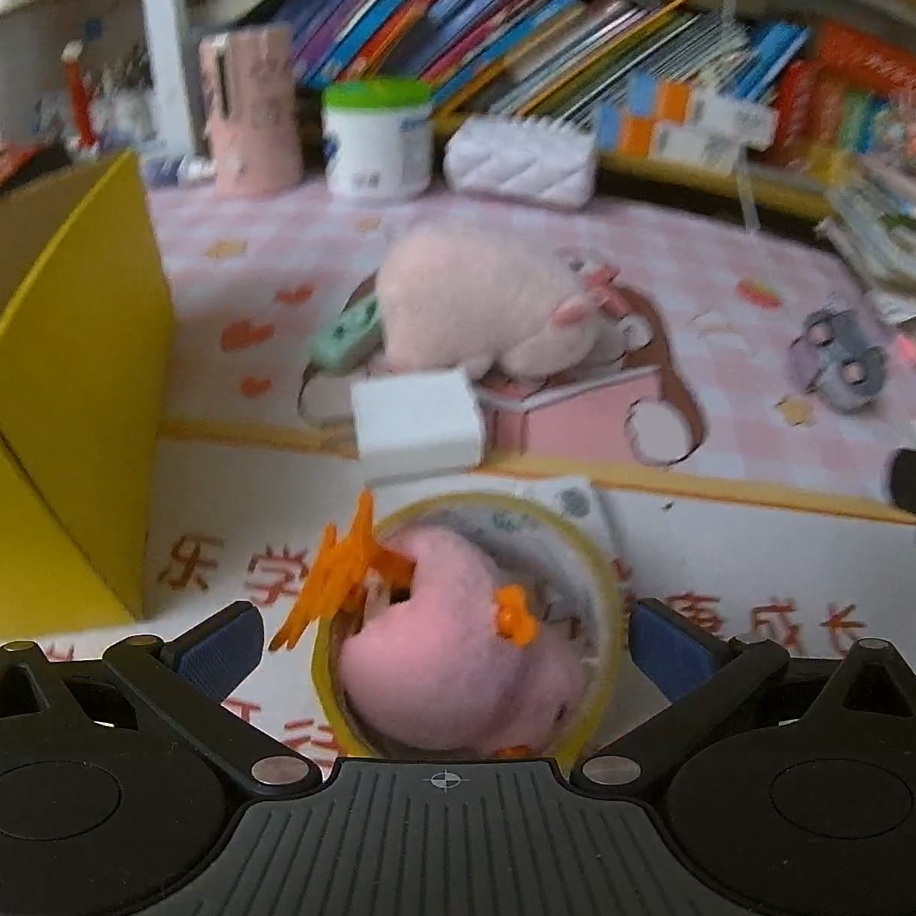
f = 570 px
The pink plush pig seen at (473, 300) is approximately 69 millimeters in width.
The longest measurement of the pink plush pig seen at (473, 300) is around 103 millimeters.
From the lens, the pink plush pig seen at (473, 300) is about 244 millimeters away.
